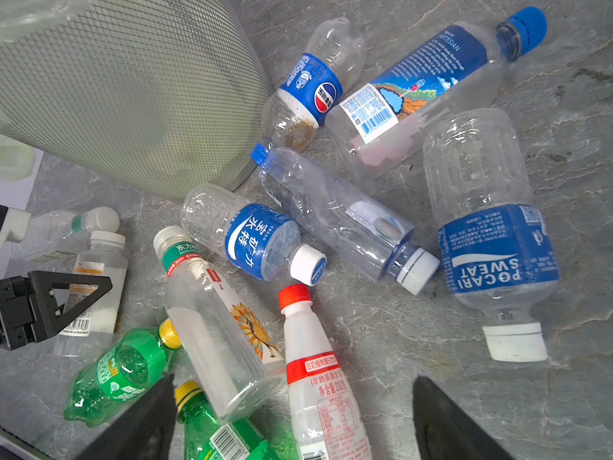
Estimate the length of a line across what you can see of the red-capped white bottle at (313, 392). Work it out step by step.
Physical size ≈ 4.8 cm
Edge pixels: (289, 398), (349, 384)
Size in pixels = sqrt((349 - 289)^2 + (398 - 384)^2) = 62 px
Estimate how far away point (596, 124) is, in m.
0.218
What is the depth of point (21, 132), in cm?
20.0
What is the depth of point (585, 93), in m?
0.226
